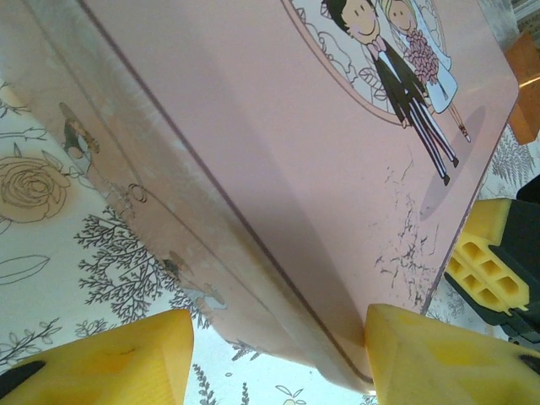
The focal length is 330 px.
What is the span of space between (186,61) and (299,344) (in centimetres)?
8.2

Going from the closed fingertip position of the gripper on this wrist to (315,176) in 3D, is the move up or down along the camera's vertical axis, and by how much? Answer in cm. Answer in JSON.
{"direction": "up", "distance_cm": 4.2}

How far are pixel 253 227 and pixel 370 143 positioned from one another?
0.058 metres

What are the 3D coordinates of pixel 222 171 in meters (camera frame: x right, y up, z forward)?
(-0.012, 0.007, 0.078)

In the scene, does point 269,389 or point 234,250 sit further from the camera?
point 269,389

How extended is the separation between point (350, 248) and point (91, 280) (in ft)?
0.339

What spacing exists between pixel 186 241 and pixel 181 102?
49 mm

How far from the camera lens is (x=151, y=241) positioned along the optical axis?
13.4 cm

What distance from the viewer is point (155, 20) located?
0.076 meters

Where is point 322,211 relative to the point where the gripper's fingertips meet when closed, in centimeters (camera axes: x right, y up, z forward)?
(1.2, 3.2, 0.1)

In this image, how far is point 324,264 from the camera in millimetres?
91

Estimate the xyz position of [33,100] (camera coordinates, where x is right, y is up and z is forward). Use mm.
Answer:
(-89, 38, 121)

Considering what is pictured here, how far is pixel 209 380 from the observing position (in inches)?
5.89

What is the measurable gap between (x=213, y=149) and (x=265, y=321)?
0.193ft

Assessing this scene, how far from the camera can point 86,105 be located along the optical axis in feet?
0.305

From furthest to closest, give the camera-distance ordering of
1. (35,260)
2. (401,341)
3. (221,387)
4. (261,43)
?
1. (221,387)
2. (35,260)
3. (261,43)
4. (401,341)

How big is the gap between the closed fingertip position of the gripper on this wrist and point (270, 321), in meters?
0.010

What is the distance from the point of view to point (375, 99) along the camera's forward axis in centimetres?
12.2

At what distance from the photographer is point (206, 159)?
0.077 m

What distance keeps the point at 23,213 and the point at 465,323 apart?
12.69 inches

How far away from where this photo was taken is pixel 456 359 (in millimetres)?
71

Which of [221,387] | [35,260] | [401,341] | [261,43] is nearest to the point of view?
[401,341]

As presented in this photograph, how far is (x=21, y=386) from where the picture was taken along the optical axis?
0.057 metres

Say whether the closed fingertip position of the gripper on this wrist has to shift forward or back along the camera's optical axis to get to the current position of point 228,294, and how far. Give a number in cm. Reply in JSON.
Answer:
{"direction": "forward", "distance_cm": 1.9}

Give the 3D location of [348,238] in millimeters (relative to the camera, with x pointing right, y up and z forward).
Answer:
(22, -11, 98)

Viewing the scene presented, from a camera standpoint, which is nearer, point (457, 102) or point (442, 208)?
point (442, 208)
